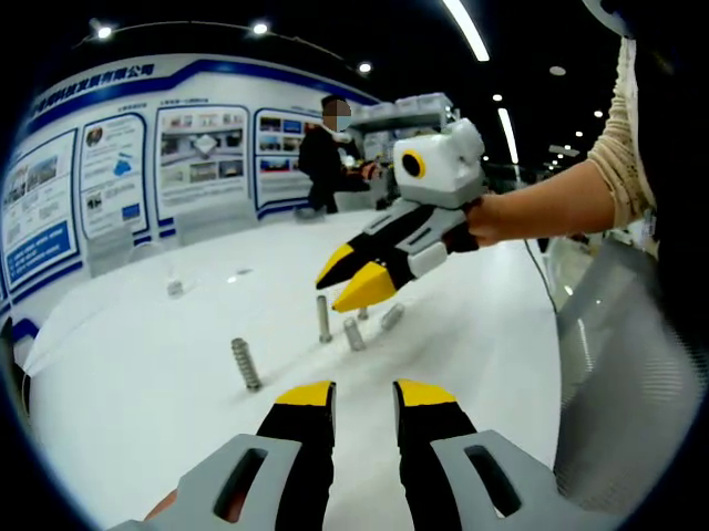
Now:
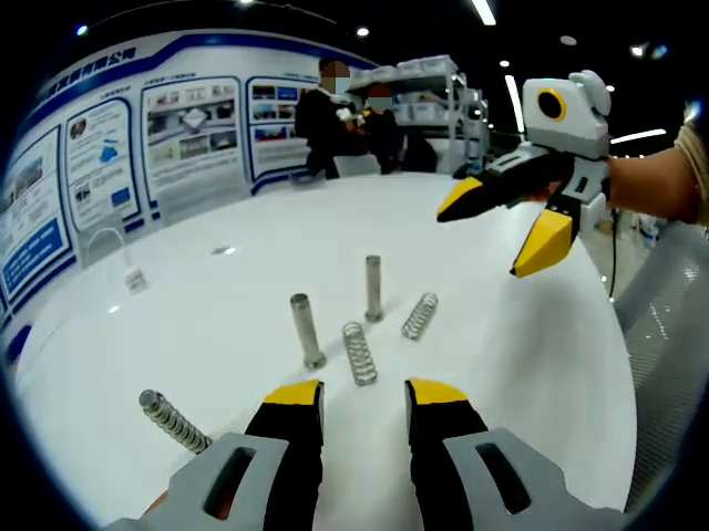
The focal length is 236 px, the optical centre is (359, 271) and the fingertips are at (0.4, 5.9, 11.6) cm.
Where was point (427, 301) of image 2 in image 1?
[398, 308]
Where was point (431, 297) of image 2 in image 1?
[400, 305]
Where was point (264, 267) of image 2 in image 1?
[281, 288]
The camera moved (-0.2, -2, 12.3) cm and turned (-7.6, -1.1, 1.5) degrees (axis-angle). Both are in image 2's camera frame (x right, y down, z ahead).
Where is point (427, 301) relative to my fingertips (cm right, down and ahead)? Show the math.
Match in image 1: (398, 308)
Lens distortion: small
With the camera's turn undone = (398, 308) rotated by (7.6, 1.1, -1.5) degrees = (403, 275)
Shift in y = 275 - 301 = -26 px
Pixels from centre = 275 - 271 = 4 px
Depth = (focal length · move down - pixels from centre · move ahead) / shift = (236 · (-2) - 4 · 12.3) / (-26) = (-472 - 49.2) / (-26) = -521.2 / (-26) = 20.0 cm
Right of the camera = (x - centre x) · depth / focal length = (427 - 359) · 20.0 / 236 = 5.8 cm
Down from the camera = (y - centre y) · depth / focal length = (301 - 271) · 20.0 / 236 = 2.5 cm
Offset = (right, down, depth) - fingertips = (5.8, 2.5, 20.0) - (0.4, 5.9, 11.6) = (5.4, -3.4, 8.4) cm
Would closing now pinch that exact spot? no
